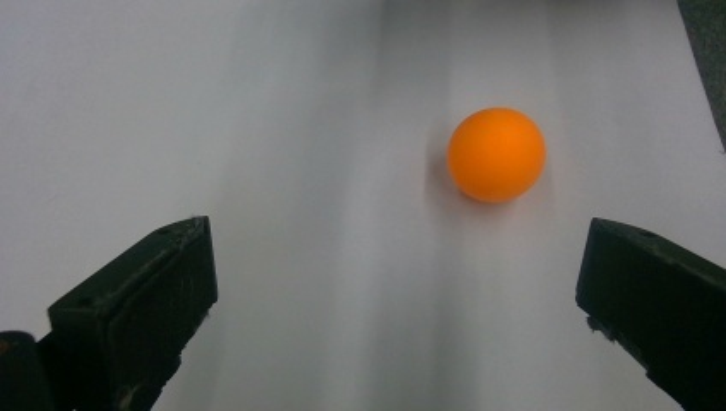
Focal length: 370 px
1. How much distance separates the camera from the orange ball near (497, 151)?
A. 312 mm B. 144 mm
B.
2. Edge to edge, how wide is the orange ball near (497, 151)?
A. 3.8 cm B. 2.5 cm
A.
